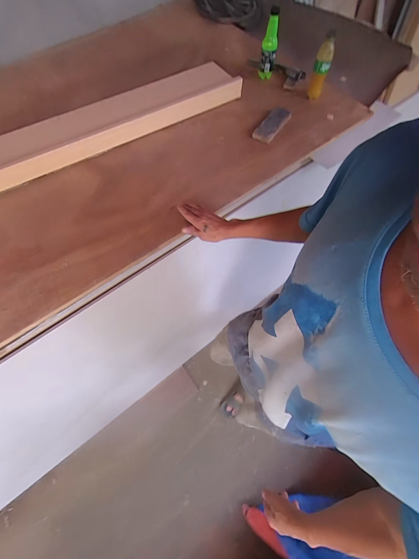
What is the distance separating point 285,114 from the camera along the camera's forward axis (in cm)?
85.9

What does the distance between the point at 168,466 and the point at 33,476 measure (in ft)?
2.02

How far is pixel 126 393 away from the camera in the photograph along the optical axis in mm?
1191

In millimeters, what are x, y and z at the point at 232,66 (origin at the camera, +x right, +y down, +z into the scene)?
(106, -969, 1110)

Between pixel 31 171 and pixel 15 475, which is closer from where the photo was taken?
pixel 31 171

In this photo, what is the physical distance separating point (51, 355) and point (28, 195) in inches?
19.52

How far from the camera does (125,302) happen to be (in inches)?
30.79

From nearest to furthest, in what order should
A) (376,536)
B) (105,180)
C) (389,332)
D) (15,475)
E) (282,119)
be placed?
(389,332)
(376,536)
(105,180)
(282,119)
(15,475)

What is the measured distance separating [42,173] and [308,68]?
1.10 meters

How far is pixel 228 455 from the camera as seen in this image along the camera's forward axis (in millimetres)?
1254

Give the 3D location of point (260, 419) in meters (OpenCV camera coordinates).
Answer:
(0.137, 0.377, 0.658)

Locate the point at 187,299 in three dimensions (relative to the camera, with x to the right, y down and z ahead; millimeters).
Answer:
(-89, 79, 976)

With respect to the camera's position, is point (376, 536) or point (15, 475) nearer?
point (376, 536)

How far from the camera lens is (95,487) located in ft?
3.88

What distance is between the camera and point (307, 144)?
821 mm

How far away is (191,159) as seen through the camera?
2.654 feet

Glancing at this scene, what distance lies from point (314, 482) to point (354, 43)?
186.3 centimetres

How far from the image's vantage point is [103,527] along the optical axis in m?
1.14

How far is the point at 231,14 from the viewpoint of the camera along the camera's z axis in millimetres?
1150

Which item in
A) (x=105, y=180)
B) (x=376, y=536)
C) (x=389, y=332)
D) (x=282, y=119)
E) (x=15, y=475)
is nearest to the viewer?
(x=389, y=332)

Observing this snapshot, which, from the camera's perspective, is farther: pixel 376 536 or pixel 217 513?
pixel 217 513

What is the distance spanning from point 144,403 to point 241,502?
65.7 centimetres

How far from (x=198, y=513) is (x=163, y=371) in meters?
0.67
